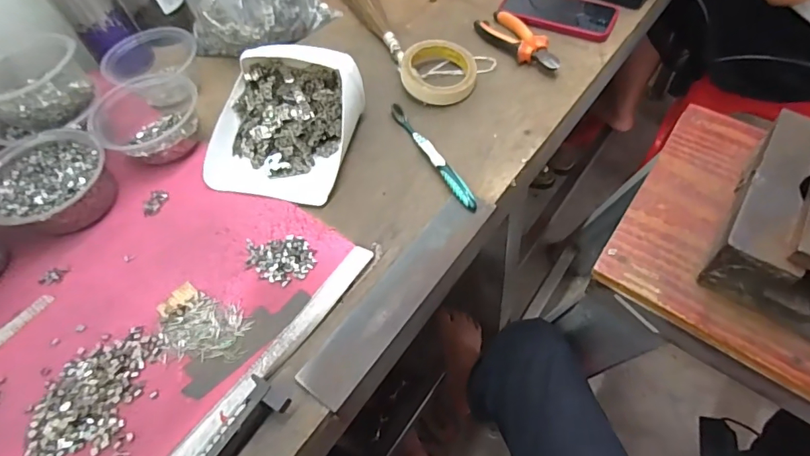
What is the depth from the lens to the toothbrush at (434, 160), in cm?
54.1
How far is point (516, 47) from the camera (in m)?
0.642
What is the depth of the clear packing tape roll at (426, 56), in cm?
61.4
